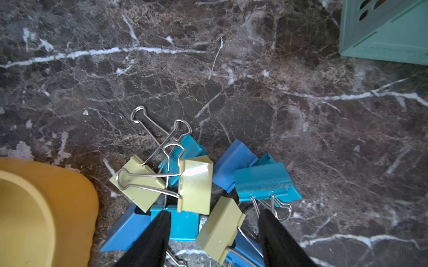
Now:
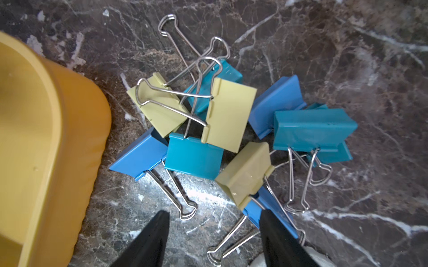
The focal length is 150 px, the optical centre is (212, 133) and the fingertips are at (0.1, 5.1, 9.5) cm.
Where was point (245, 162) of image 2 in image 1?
[216, 221]
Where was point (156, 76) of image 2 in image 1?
[133, 160]
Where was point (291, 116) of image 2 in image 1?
[245, 176]
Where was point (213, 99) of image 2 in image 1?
[181, 175]
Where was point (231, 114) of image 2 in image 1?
[197, 185]
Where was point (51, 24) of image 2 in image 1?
[38, 129]
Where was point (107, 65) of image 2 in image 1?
[90, 153]
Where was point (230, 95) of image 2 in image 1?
[193, 171]
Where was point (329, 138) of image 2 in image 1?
[278, 188]
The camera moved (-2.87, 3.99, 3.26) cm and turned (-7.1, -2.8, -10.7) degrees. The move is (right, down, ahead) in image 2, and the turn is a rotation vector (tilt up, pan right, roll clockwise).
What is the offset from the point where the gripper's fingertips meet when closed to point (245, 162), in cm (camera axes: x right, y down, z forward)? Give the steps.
Same point in image 1: (216, 221)
Lens distortion: small
Without the rotation = (216, 221) rotated by (7.1, 2.8, 10.7) degrees = (209, 198)
Disparity in x = 209 - 245 = -36 px
Pixels from centre = 209 - 212 = -3 px
Depth = (focal length * move right - pixels from centre * move ahead) / disparity = (150 * (-2.87) - (-3) * 3.26) / (-36) = (-430.5 - (-9.78)) / (-36) = -420.72 / (-36) = 11.7 cm
Right of the camera: about 2.5 cm
Down from the camera: about 2.1 cm
From the fingertips = (right, down, depth) - fingertips = (2.5, 2.1, 11.7) - (0.1, 5.1, 9.5) = (2.4, -3.0, 2.2) cm
Between the fingers? no
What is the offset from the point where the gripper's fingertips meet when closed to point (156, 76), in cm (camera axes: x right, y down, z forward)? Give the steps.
Same point in image 1: (133, 160)
Lens distortion: small, but non-square pixels can throw off triangulation
Depth by eye: about 13.9 cm
Right of the camera: about -5.2 cm
Down from the camera: about -4.9 cm
From the fingertips = (right, down, depth) - fingertips = (-5.2, -4.9, 13.9) - (0.1, 5.1, 9.5) = (-5.3, -10.0, 4.4) cm
Between the fingers? no
